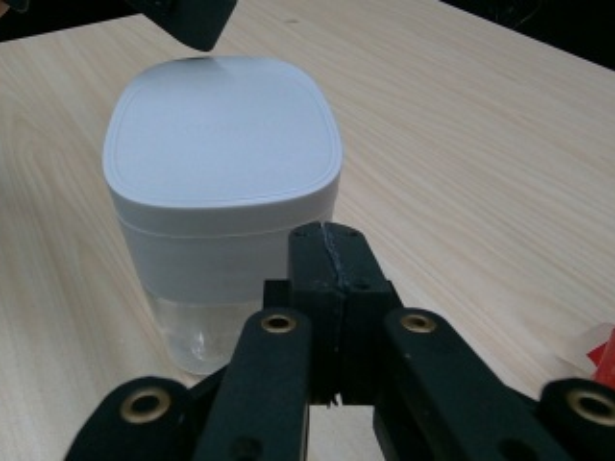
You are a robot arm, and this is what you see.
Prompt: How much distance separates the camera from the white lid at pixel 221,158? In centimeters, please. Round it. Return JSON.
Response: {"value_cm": 13}

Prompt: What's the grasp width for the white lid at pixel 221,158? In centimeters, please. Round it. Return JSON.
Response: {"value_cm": 7}

